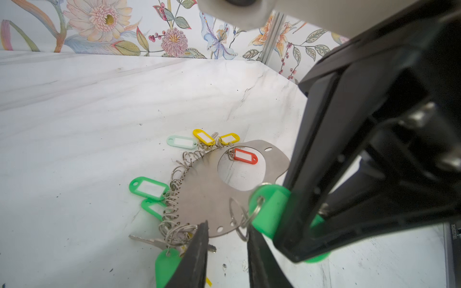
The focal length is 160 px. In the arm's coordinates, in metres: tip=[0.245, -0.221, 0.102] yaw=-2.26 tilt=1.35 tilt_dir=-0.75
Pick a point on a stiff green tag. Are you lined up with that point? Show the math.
Stiff green tag: pixel (152, 206)
Where the gripper would land, going straight down: (226, 233)
Offset right in the picture ~ -0.062 m
Offset up in the picture ~ 0.058 m
Picture right, in the arm's axes = (cos(yaw), sin(yaw)) = (cos(-2.26), sin(-2.26)) = (-0.636, -0.772)
Picture up, in the arm's axes = (-sin(yaw), cos(yaw)) = (0.772, -0.636)
Move = offset right * picture right + offset up * picture up = -0.062 * (-0.636, -0.772) + 0.058 * (0.772, -0.636) = (0.084, 0.011) m
Goal = tip + move = (0.245, -0.221) + (0.084, 0.011) = (0.329, -0.210) m
Length of the move = sqrt(0.084**2 + 0.011**2) = 0.085 m
Lined up (within 0.02 m)? 0.085 >= 0.02, so no
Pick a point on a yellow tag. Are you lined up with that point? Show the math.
Yellow tag: pixel (199, 133)
Where the gripper would land, going straight down: (226, 233)
Offset right in the picture ~ -0.027 m
Offset up in the picture ~ 0.187 m
Picture right, in the arm's axes = (cos(yaw), sin(yaw)) = (cos(-2.26), sin(-2.26)) = (-0.636, -0.772)
Picture up, in the arm's axes = (-sin(yaw), cos(yaw)) = (0.772, -0.636)
Move = offset right * picture right + offset up * picture up = -0.027 * (-0.636, -0.772) + 0.187 * (0.772, -0.636) = (0.162, -0.098) m
Goal = tip + move = (0.245, -0.221) + (0.162, -0.098) = (0.407, -0.319) m
Length of the move = sqrt(0.162**2 + (-0.098)**2) = 0.189 m
Lined up (within 0.02 m)? 0.189 >= 0.02, so no
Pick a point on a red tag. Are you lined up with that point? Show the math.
Red tag: pixel (242, 155)
Where the gripper would land, going straight down: (226, 233)
Offset right in the picture ~ 0.052 m
Offset up in the picture ~ 0.159 m
Picture right, in the arm's axes = (cos(yaw), sin(yaw)) = (cos(-2.26), sin(-2.26)) = (-0.636, -0.772)
Picture up, in the arm's axes = (-sin(yaw), cos(yaw)) = (0.772, -0.636)
Move = offset right * picture right + offset up * picture up = 0.052 * (-0.636, -0.772) + 0.159 * (0.772, -0.636) = (0.090, -0.141) m
Goal = tip + move = (0.245, -0.221) + (0.090, -0.141) = (0.335, -0.362) m
Length of the move = sqrt(0.090**2 + (-0.141)**2) = 0.167 m
Lined up (within 0.02 m)? 0.167 >= 0.02, so no
